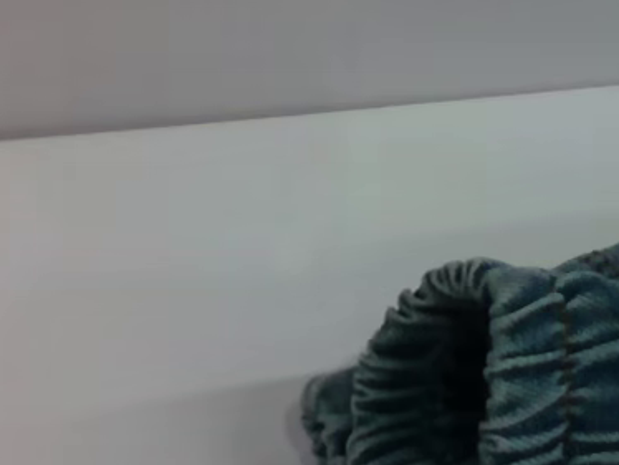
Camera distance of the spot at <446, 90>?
32.7 cm from the camera.
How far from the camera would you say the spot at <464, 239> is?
It's 28.8 cm away.
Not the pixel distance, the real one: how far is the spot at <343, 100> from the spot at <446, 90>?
The distance is about 3.5 cm.
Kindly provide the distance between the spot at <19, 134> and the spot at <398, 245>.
Just about 11.7 cm.
